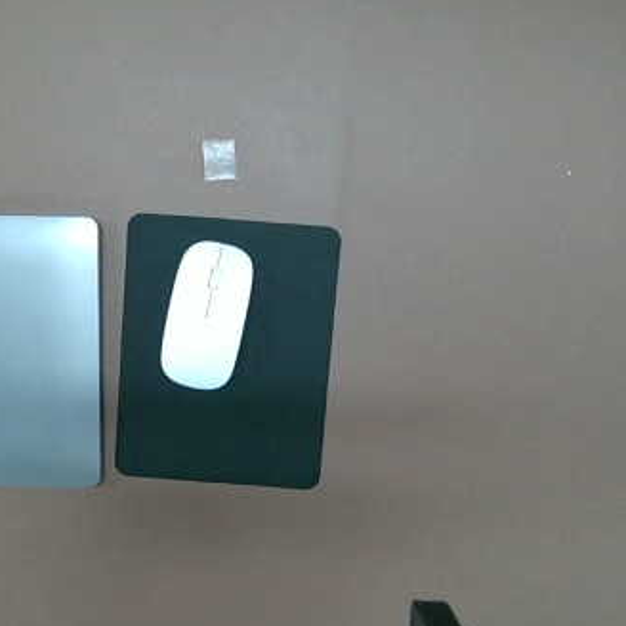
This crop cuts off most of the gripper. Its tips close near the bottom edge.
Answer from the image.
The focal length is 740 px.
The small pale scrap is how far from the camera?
557 millimetres.

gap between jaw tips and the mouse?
417 millimetres.

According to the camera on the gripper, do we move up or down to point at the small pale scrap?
Up.

